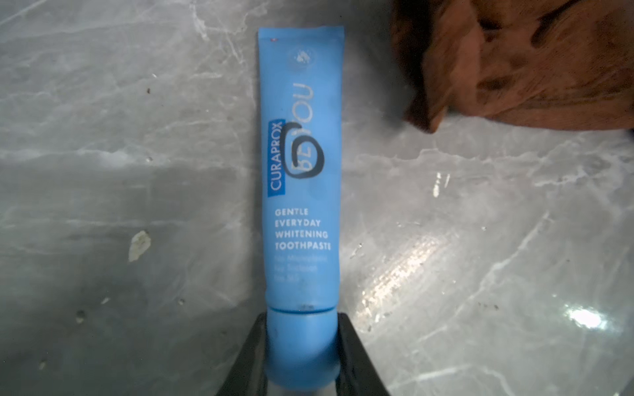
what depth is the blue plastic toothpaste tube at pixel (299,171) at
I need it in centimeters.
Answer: Roughly 9.0cm from the viewpoint.
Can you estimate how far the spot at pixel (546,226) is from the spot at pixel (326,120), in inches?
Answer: Somewhere around 5.0in.
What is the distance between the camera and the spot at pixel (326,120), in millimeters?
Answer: Depth: 96mm.
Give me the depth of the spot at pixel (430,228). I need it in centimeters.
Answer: 11.2cm from the camera.
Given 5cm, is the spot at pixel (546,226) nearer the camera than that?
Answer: no
